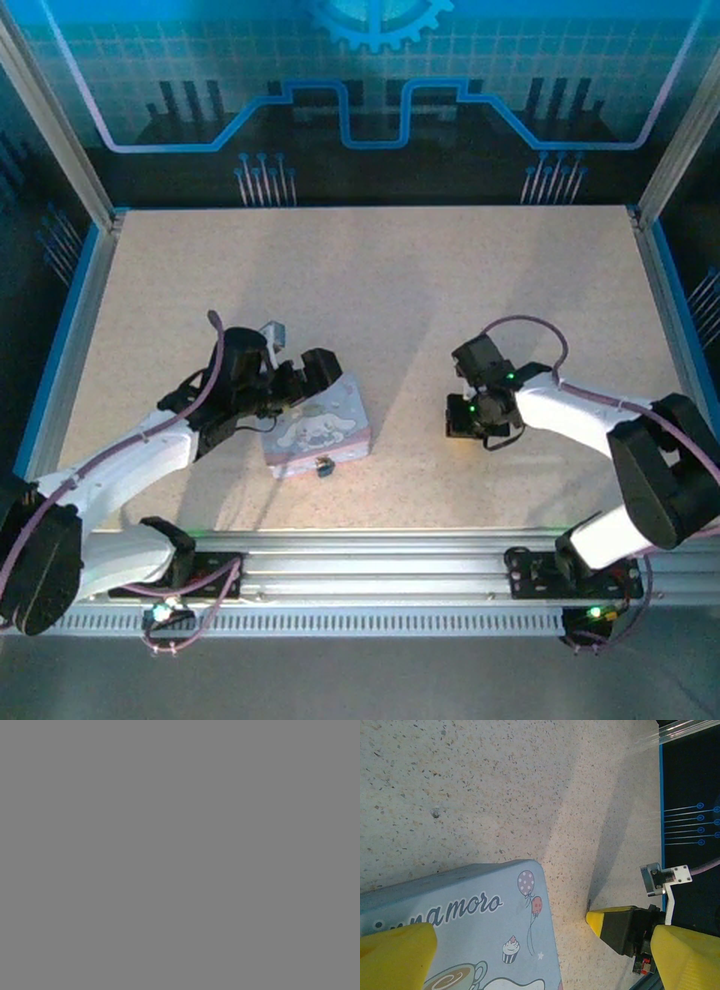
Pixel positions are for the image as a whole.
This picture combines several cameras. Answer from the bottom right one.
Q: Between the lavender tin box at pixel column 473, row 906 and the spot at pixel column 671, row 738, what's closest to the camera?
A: the lavender tin box at pixel column 473, row 906
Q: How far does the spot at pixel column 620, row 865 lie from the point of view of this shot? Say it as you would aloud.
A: forty-four centimetres
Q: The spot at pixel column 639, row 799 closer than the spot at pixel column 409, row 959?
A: no
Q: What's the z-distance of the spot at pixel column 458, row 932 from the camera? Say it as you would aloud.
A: eleven centimetres
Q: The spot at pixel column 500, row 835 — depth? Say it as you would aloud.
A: twenty-three centimetres
